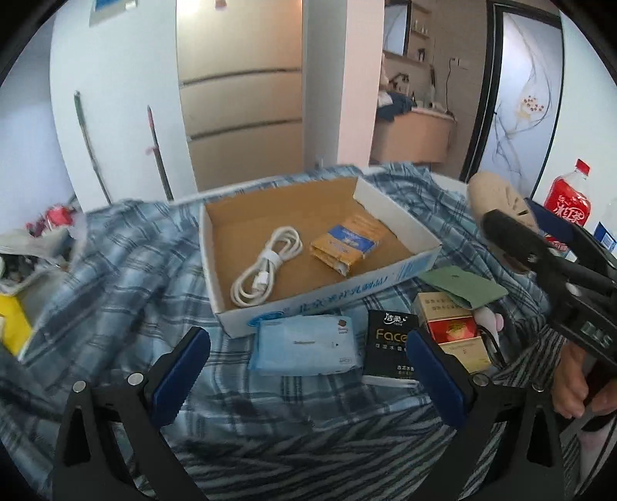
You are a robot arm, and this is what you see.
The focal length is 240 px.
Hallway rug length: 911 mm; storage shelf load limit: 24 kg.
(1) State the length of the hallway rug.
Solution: 911 mm
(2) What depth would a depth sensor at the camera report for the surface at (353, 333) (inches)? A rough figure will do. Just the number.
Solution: 7
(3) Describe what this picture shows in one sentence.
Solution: A gripper's dark jaws frame a bed-like surface with rumpled plaid fabric, where an open cardboard box holds a coiled white cable and a small orange-brown package, with more packets and small boxes in front of it and a second gripper at the right.
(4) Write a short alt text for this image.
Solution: Gripper view of an open box and small packages on plaid fabric
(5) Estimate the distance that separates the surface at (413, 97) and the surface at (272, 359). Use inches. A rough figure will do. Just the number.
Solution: 87
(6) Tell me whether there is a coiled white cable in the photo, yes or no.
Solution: Yes, there is a coiled white cable.
